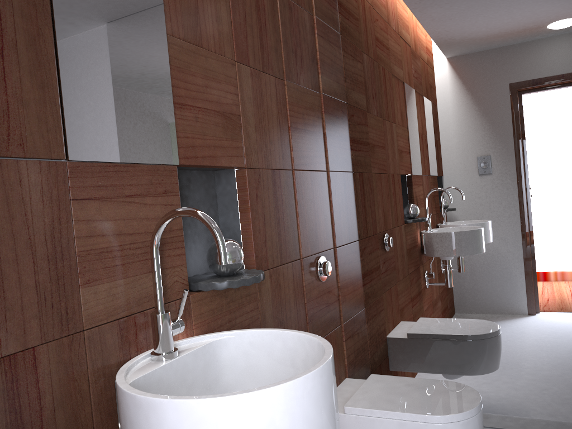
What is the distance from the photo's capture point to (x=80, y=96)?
3.12 feet

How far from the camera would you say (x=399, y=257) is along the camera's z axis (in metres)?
2.23

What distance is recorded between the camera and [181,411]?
77 cm

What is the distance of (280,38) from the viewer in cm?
175

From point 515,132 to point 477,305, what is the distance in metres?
0.73

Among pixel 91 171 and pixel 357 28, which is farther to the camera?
pixel 357 28

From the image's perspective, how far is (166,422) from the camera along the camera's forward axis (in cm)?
78

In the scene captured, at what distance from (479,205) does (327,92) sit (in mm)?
790

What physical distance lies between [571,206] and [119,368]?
1.74m

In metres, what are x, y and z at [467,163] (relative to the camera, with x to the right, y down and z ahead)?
(0.76, -0.21, 2.07)

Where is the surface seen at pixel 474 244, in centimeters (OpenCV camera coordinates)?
(79, 13, 208)

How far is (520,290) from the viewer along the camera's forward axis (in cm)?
201

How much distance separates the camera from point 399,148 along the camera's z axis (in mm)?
2195

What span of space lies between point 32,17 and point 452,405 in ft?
5.24

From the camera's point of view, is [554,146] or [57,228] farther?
[554,146]

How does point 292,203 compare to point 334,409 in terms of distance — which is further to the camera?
point 292,203

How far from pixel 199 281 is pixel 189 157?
32 cm

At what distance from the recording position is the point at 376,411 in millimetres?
1662

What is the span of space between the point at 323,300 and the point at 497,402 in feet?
2.91

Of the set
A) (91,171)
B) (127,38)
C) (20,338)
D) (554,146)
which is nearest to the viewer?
(20,338)

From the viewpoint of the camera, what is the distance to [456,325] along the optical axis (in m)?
2.13

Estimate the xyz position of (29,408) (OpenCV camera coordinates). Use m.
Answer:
(-0.42, 0.32, 0.82)

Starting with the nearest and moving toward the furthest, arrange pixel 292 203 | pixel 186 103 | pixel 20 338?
pixel 20 338 → pixel 186 103 → pixel 292 203
